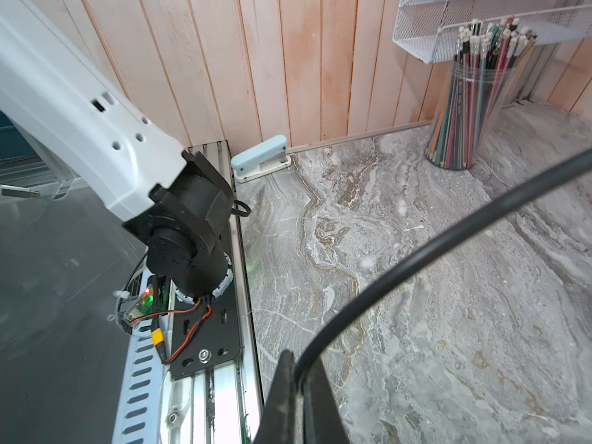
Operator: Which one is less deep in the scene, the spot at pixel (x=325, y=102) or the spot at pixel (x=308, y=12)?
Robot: the spot at pixel (x=308, y=12)
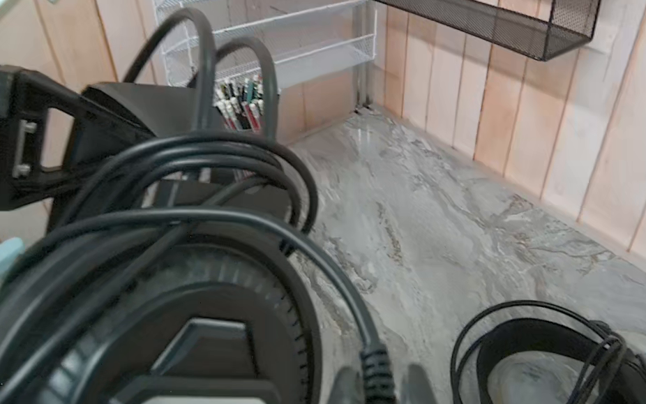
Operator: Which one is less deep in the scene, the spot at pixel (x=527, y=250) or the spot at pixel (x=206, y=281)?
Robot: the spot at pixel (x=206, y=281)
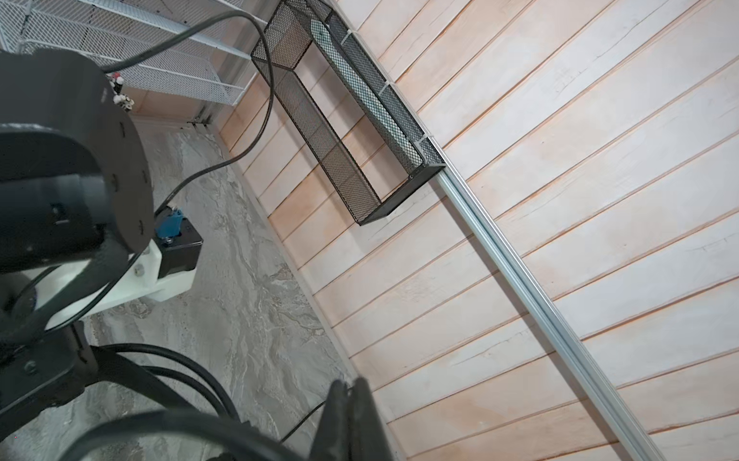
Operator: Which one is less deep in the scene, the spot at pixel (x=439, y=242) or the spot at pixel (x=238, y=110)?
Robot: the spot at pixel (x=439, y=242)
